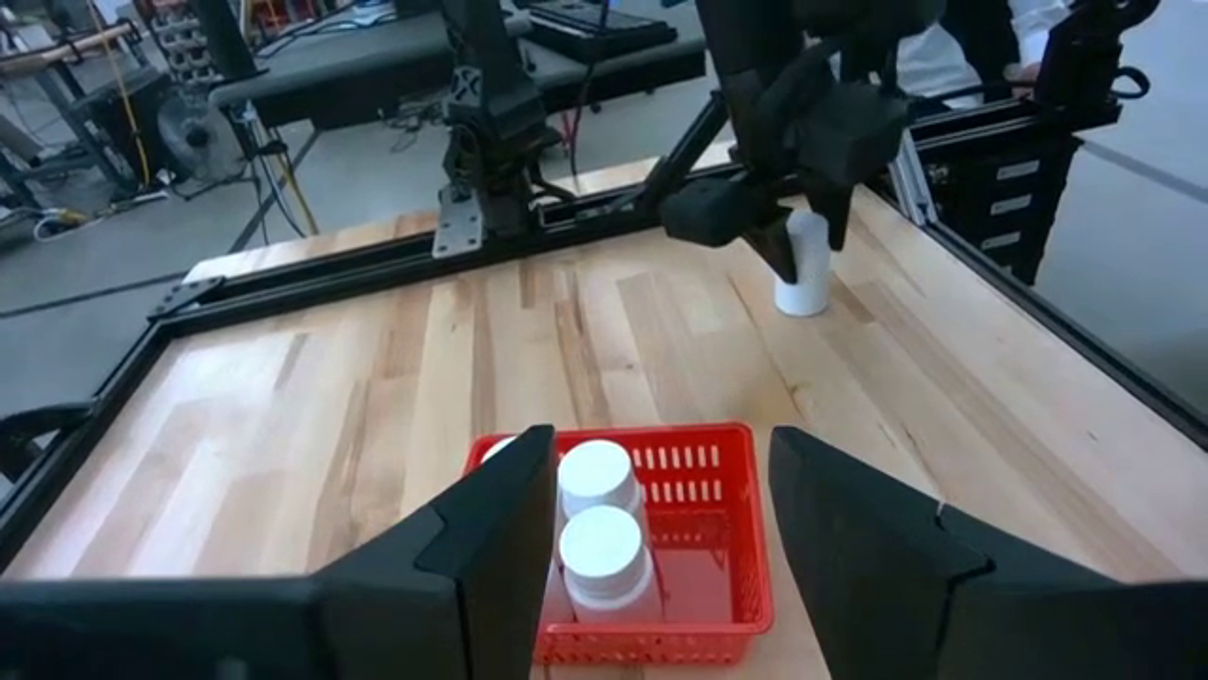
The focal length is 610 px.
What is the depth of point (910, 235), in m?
0.647
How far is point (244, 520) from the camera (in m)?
0.431
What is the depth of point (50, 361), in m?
2.188
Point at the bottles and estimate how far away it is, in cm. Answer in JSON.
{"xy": [604, 548], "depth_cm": 27.6}
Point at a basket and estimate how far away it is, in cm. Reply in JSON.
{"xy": [727, 565], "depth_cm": 35.6}
